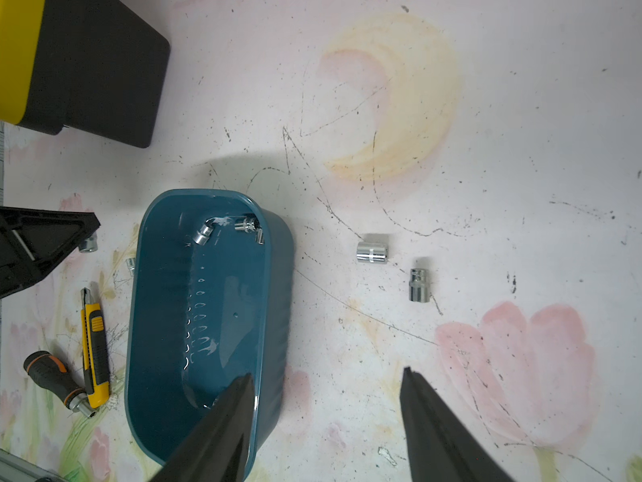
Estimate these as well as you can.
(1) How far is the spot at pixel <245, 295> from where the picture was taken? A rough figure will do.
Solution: 31 centimetres
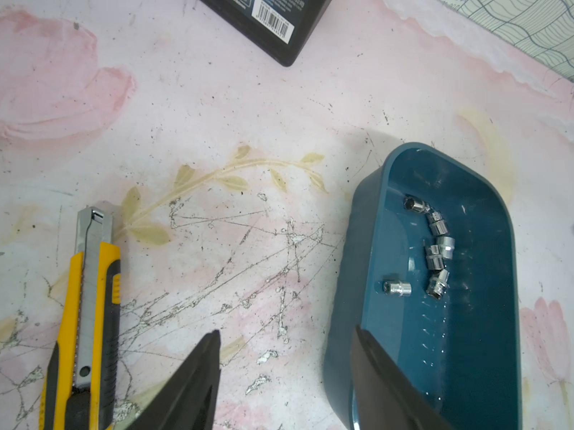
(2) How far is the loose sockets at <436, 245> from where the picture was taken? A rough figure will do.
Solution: 28 centimetres
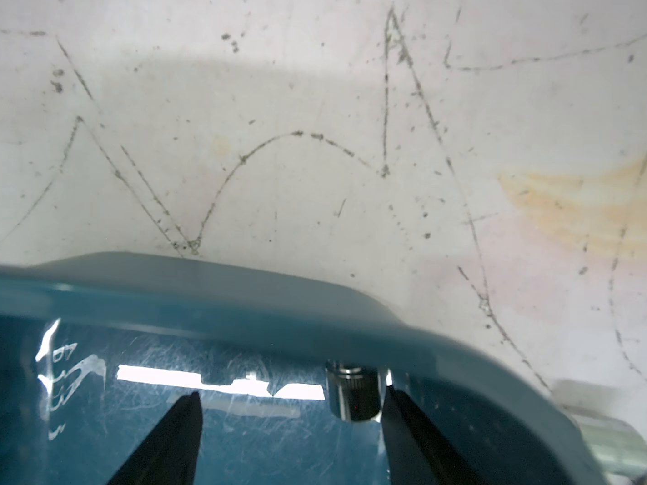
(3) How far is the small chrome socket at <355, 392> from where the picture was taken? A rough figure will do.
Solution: 10 centimetres
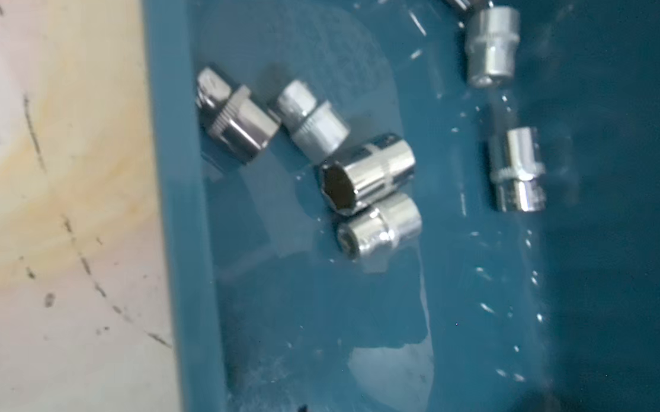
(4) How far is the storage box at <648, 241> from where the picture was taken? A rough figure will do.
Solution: 15 centimetres
